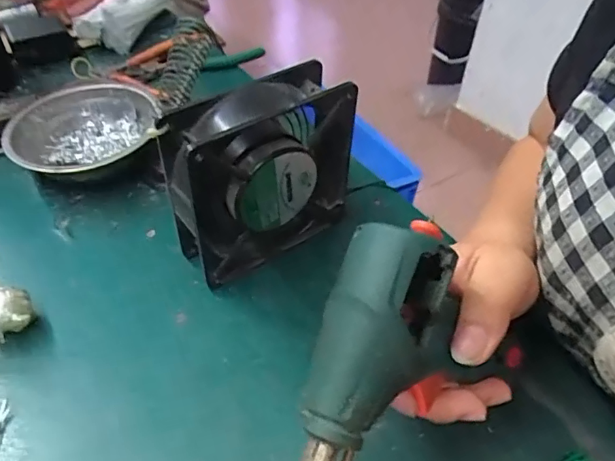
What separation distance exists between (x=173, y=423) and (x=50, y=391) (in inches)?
3.12

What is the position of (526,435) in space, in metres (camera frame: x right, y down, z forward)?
(0.117, 0.110, 0.279)

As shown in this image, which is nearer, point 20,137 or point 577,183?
point 577,183

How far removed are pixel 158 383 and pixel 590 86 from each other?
0.28 m

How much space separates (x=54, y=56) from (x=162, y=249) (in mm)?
360

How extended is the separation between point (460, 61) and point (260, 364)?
5.968 feet

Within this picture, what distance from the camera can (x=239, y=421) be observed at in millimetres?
275

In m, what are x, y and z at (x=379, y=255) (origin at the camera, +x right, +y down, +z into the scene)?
(0.027, 0.009, 0.195)

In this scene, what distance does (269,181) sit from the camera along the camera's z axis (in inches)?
12.06

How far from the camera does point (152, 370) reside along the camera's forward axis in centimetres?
29.8

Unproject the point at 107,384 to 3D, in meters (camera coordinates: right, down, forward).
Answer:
(-0.119, 0.092, 0.294)

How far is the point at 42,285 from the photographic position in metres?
0.34

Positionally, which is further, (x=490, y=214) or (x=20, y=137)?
(x=20, y=137)

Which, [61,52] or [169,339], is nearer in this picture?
[169,339]

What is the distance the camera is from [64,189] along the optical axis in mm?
412

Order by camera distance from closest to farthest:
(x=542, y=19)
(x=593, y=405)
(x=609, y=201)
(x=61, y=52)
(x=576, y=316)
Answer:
(x=609, y=201)
(x=576, y=316)
(x=593, y=405)
(x=61, y=52)
(x=542, y=19)

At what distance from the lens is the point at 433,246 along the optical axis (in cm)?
19.6

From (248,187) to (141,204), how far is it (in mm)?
144

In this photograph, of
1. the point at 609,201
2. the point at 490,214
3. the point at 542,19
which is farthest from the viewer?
the point at 542,19

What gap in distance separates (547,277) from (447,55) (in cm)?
180.5

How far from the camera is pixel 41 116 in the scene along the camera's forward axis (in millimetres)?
445

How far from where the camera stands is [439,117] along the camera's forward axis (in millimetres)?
1923

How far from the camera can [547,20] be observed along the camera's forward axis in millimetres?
1374
